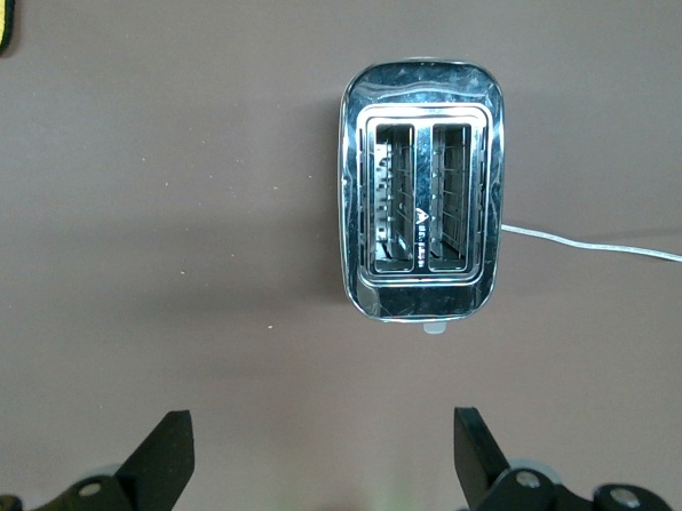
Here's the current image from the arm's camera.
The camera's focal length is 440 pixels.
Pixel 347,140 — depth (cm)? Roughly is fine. Approximately 40 cm.
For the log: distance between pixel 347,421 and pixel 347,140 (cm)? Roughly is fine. Approximately 44 cm.
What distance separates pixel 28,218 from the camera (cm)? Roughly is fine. It's about 60 cm away.
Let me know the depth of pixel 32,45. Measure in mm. Around 557 mm.
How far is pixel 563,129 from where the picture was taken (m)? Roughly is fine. Looks like 0.57 m.
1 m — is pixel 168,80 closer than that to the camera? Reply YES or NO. YES
